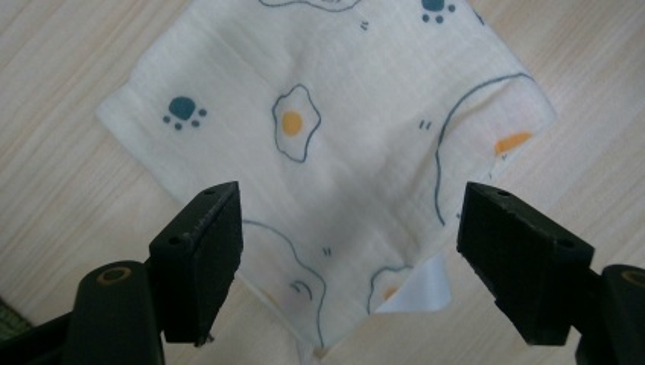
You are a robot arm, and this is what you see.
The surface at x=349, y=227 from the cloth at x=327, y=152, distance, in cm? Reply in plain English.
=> approx 3.7 centimeters
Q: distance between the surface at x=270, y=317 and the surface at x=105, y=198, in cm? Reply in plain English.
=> They're about 9.8 centimeters apart.
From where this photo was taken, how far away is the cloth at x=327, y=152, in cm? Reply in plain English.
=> 15.5 centimeters or so.
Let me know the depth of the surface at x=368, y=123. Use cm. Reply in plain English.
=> Its depth is about 15.4 centimeters.
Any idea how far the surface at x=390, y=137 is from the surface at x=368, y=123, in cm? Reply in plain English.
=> Close to 1.2 centimeters.
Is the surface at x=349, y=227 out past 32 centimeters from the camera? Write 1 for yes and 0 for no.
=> 0
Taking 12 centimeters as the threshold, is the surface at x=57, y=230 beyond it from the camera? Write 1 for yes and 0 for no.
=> 1
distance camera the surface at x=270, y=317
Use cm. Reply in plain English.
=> I'd estimate 16.2 centimeters.
